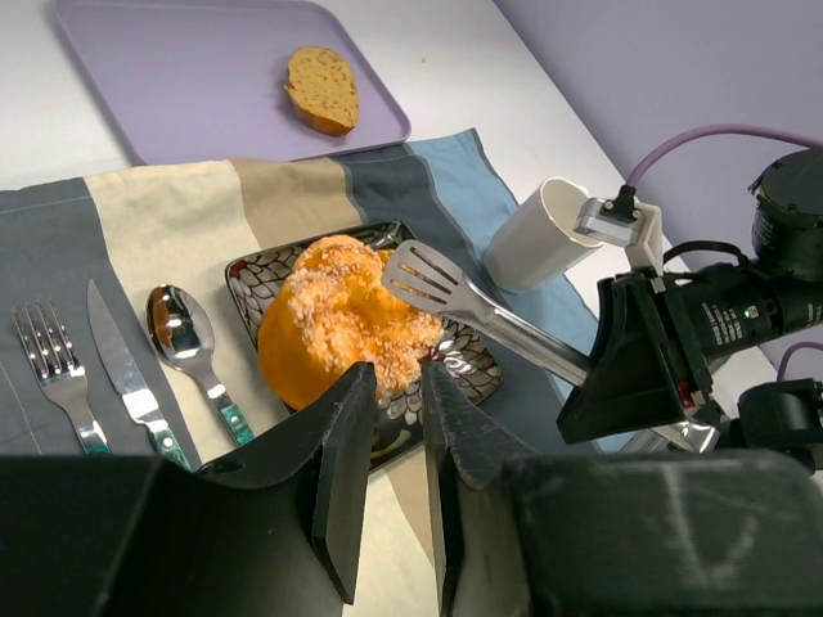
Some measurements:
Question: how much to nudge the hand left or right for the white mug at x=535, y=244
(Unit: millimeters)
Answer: Just about 121 mm to the right.

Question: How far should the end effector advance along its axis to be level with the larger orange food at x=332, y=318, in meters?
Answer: 0.113 m along the approach axis.

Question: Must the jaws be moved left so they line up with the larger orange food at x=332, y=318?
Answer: Yes.

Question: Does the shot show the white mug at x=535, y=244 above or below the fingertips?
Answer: The white mug at x=535, y=244 appears above the fingertips in the shot.

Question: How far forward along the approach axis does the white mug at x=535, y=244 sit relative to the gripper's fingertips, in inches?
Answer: 10.7 in forward.

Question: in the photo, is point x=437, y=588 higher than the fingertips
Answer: No.

